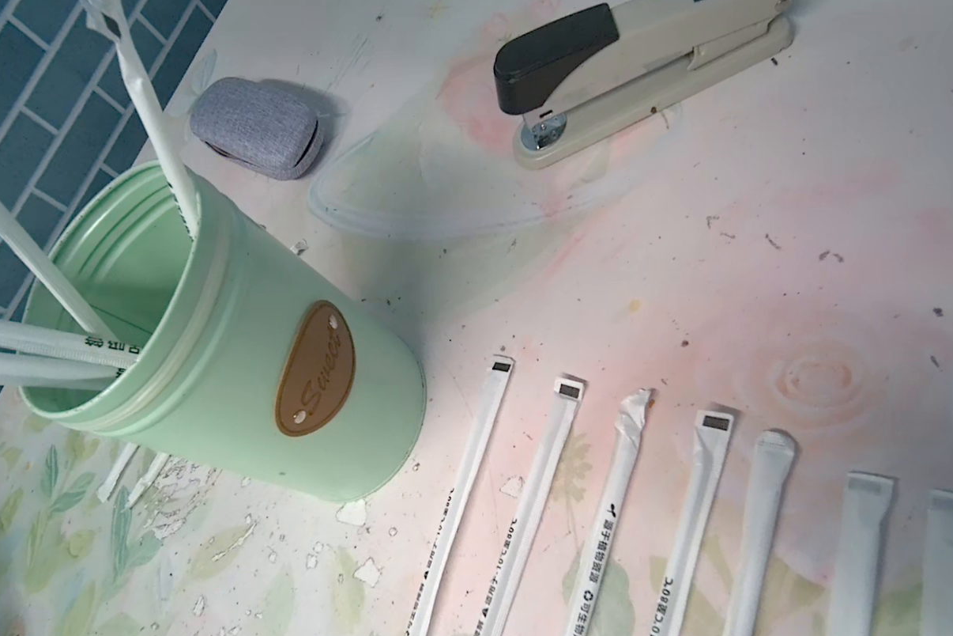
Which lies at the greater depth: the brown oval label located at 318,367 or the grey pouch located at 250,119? The grey pouch lies farther out.
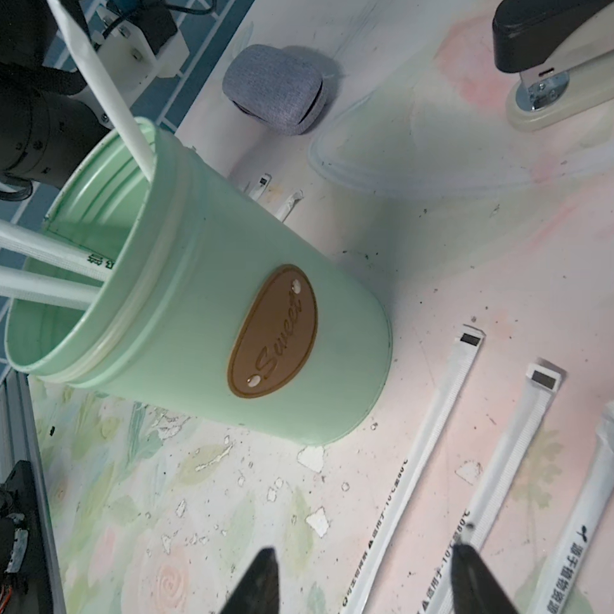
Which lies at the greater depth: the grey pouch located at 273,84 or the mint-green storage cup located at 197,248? The grey pouch lies farther out.
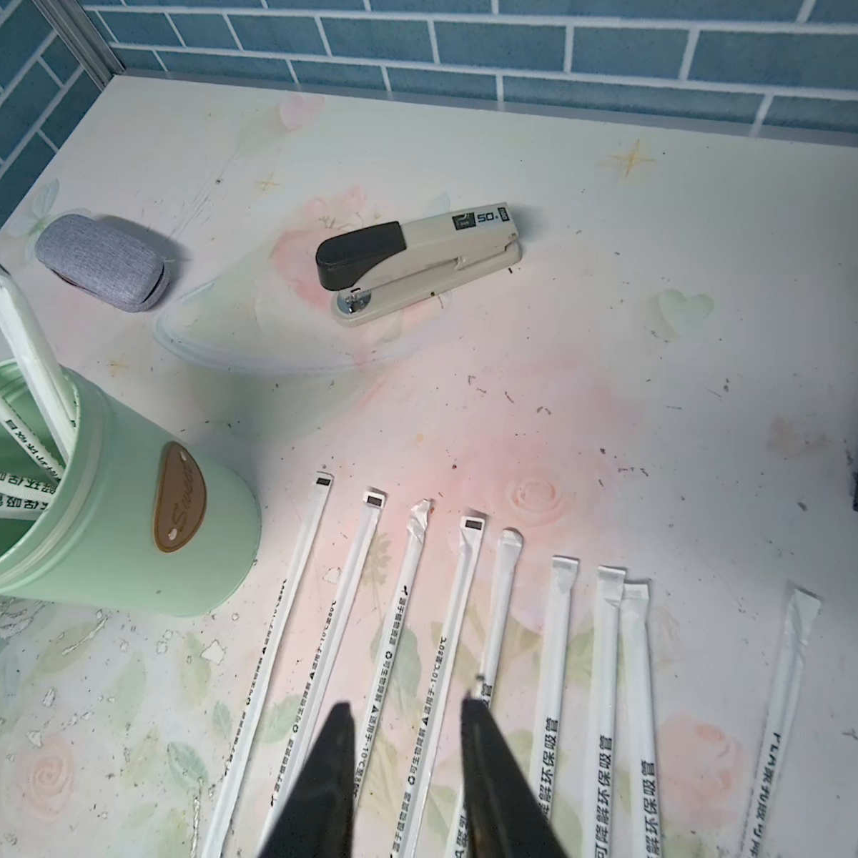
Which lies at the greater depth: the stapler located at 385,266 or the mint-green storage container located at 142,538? The stapler lies farther out.
